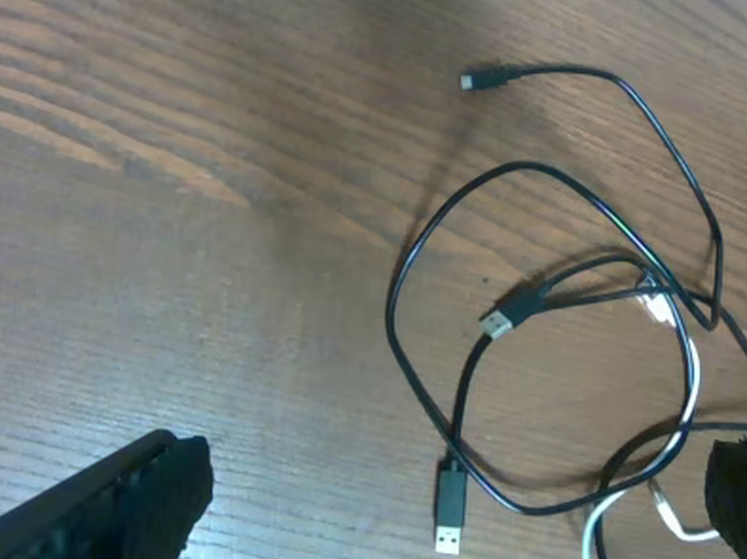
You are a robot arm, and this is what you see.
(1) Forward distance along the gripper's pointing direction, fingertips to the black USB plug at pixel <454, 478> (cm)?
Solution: Looks like 16.0 centimetres.
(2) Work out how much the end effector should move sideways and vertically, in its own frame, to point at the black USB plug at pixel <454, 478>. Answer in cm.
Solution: You'd move 0.5 centimetres to the left and 17.0 centimetres down.
